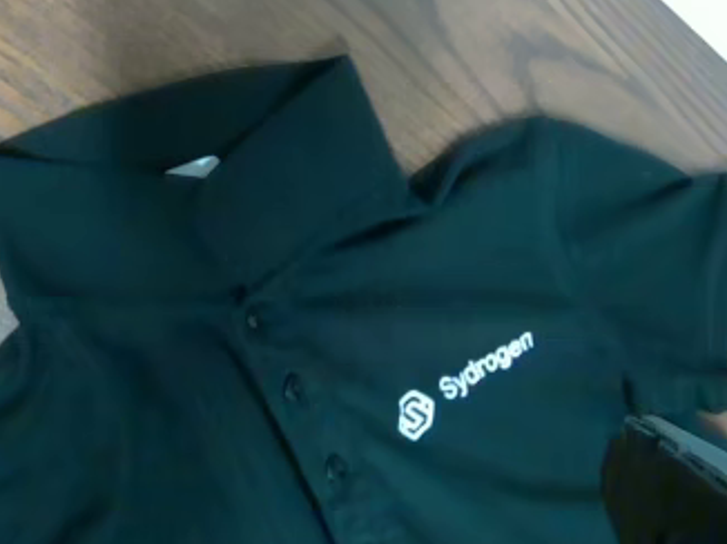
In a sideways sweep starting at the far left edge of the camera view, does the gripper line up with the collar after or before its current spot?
Before

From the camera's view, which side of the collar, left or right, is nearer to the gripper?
Right

